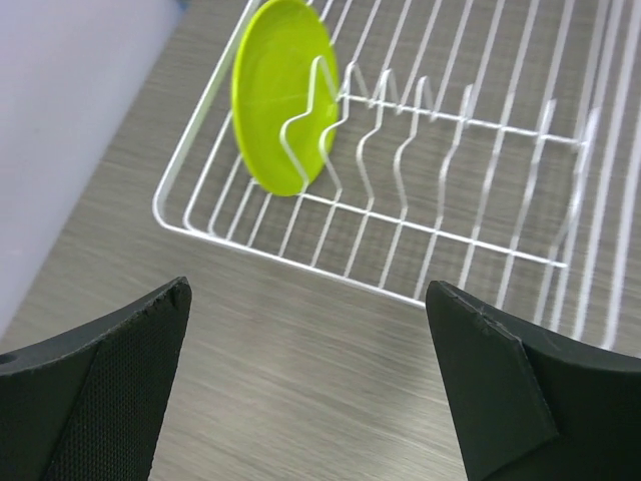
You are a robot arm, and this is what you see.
est. distance the point at column 585, row 346 to the lime green plate at pixel column 284, row 95 = 27.6 cm
real distance the dish rack at pixel column 400, row 291 to the point at column 254, row 376 = 14.3 cm
real distance the point at column 50, row 348 to the point at column 111, row 402 = 1.9 cm
the point at column 193, row 272 to the point at column 134, row 330 straight line = 27.3 cm
the lime green plate at pixel column 284, row 95 depth (from camera) = 30.9 cm
